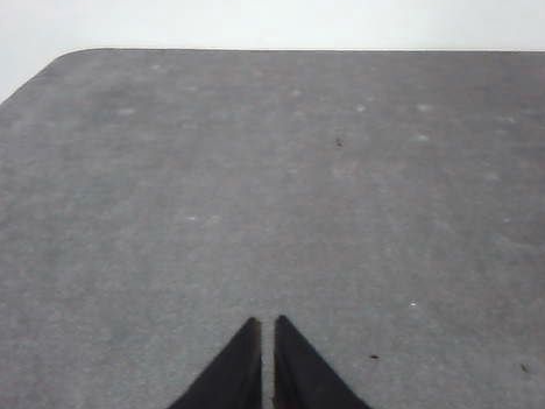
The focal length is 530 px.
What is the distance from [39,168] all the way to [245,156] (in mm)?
168

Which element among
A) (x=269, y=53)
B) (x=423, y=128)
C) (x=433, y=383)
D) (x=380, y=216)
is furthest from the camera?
(x=269, y=53)

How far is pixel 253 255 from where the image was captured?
334 mm

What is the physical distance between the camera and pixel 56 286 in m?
0.309

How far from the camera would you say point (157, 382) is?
252mm

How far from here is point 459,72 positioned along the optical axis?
2.045ft

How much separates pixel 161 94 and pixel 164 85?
0.094ft

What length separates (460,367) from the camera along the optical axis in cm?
26.1

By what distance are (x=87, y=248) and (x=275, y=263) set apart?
0.122 metres

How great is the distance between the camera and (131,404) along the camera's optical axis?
9.53 inches

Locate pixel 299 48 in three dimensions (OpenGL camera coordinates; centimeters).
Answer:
(3.6, 20.6, -69.8)

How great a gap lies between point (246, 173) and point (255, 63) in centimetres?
27.7

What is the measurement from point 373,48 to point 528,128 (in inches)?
10.40

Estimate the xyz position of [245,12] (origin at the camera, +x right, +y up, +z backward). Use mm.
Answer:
(-35, 245, -674)

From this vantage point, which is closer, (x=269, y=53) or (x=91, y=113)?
(x=91, y=113)

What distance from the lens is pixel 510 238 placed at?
1.154 ft

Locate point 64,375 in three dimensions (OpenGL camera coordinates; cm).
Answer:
(-10.1, -8.3, -25.6)

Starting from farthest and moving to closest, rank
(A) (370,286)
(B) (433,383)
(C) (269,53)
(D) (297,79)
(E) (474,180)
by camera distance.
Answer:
(C) (269,53)
(D) (297,79)
(E) (474,180)
(A) (370,286)
(B) (433,383)

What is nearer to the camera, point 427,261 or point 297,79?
point 427,261

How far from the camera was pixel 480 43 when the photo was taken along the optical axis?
27.28 inches

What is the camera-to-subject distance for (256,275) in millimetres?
318

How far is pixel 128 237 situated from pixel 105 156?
0.408ft

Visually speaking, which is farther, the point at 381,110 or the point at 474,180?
the point at 381,110
